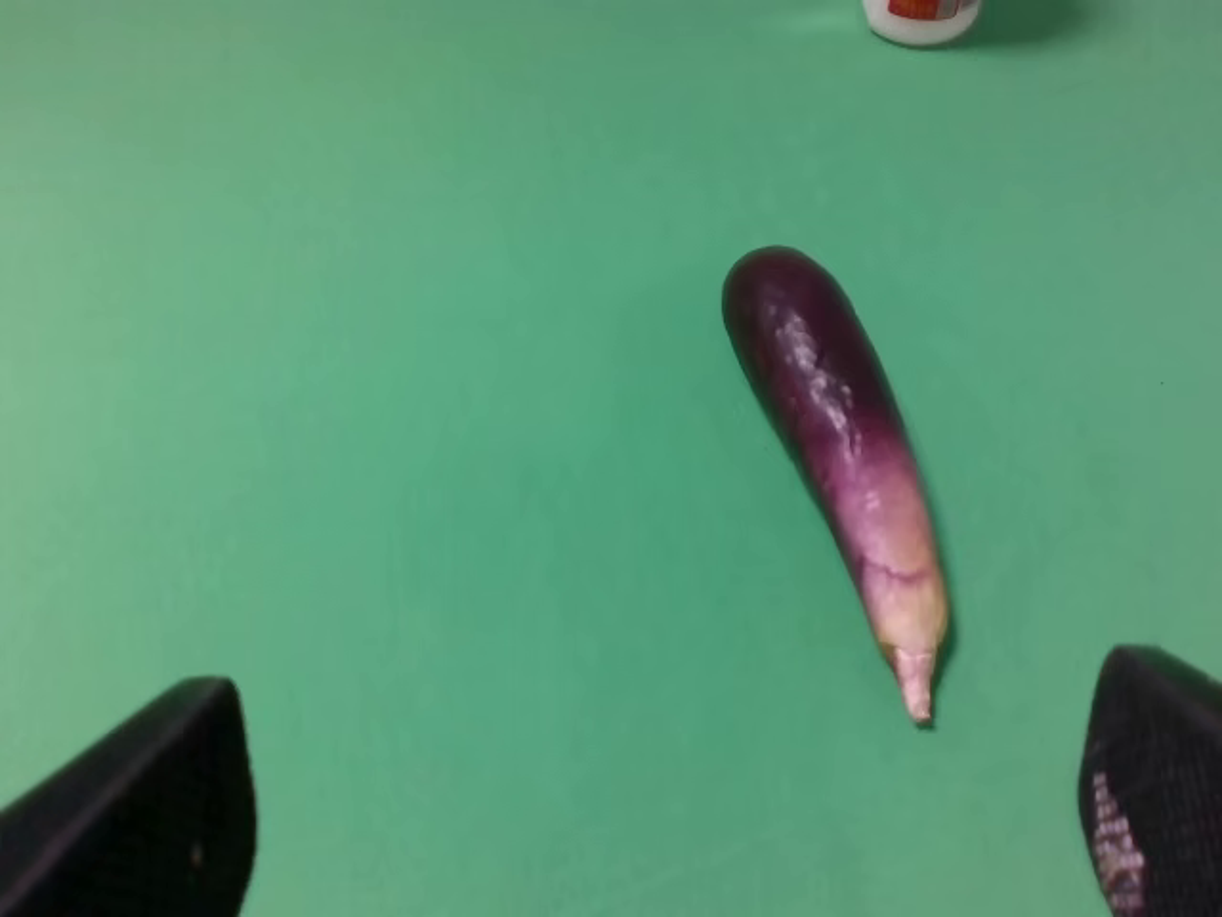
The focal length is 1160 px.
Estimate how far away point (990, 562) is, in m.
0.338
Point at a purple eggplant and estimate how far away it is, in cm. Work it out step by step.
Position in the image: (808, 358)
Edges: (756, 252), (942, 637)
Span in pixels = sqrt((942 - 756)^2 + (637 - 252)^2) = 428 px
True span: about 12.4 cm
Depth = focal length * true span / span in pixels = 1160 * 12.4 / 428 = 33.6 cm
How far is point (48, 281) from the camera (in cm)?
41.0
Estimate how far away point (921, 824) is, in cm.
29.5
